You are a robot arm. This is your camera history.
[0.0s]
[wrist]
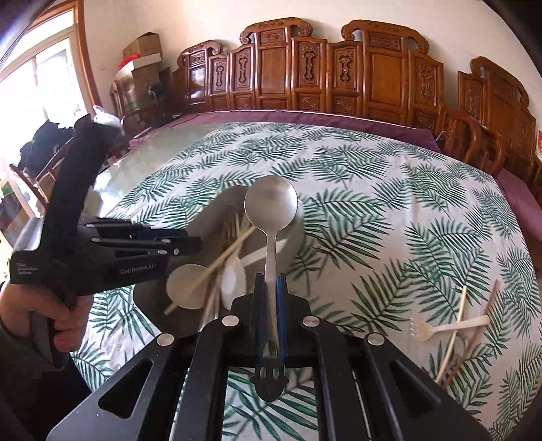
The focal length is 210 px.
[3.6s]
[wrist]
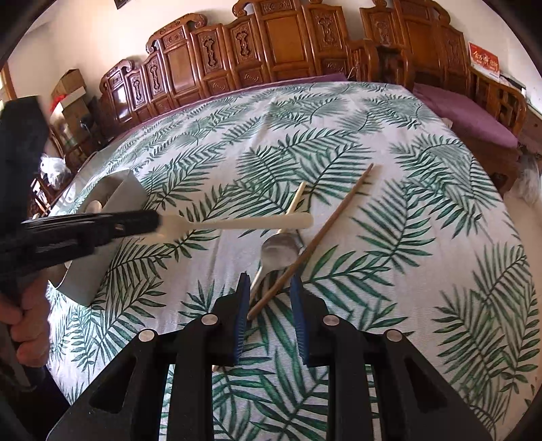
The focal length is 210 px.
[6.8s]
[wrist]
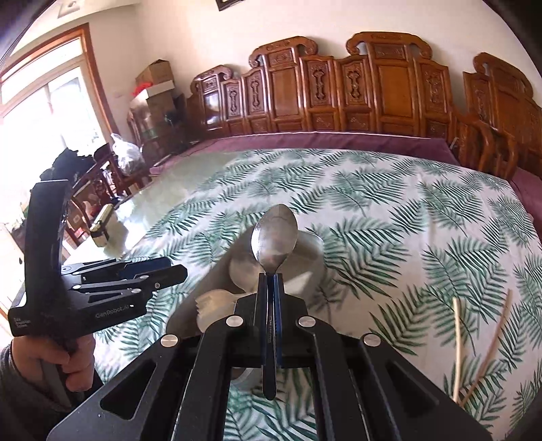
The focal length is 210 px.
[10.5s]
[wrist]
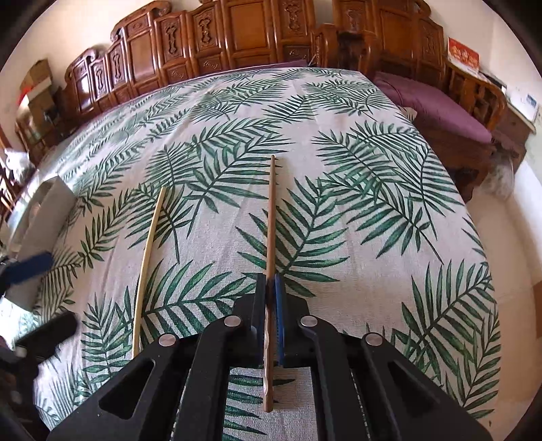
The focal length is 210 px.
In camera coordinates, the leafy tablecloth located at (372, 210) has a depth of 15.4 cm.
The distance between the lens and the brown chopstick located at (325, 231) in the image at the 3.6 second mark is 17.7 cm.
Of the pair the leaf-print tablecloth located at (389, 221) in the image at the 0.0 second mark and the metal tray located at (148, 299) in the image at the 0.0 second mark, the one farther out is the leaf-print tablecloth.
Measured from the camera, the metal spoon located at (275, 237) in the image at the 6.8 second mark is 12.8 cm away.
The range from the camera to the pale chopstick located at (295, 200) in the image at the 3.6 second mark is 20.3 cm.
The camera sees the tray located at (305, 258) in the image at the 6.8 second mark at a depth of 30.0 cm.
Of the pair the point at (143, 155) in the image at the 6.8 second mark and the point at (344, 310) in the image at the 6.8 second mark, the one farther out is the point at (143, 155) in the image at the 6.8 second mark.
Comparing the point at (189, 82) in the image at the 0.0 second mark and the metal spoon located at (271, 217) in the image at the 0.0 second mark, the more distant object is the point at (189, 82) in the image at the 0.0 second mark.
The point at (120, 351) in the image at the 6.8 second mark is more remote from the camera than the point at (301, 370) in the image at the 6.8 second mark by 4.3 cm.
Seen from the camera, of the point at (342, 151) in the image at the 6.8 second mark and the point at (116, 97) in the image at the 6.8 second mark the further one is the point at (116, 97) in the image at the 6.8 second mark.
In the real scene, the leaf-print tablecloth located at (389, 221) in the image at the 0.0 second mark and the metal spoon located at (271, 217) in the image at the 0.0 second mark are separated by 22.2 cm, point to point.
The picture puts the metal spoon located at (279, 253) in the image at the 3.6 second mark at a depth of 15.5 cm.
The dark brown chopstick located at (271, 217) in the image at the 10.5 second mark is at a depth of 15.6 cm.
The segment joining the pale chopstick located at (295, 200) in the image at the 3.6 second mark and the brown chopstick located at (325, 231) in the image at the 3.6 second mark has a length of 4.6 cm.
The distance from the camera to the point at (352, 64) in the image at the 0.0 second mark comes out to 84.2 cm.
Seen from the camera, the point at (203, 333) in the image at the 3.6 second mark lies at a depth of 7.0 cm.
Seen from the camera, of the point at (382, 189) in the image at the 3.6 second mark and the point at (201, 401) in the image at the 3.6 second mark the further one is the point at (382, 189) in the image at the 3.6 second mark.
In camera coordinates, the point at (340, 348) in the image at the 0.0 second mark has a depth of 6.0 cm.
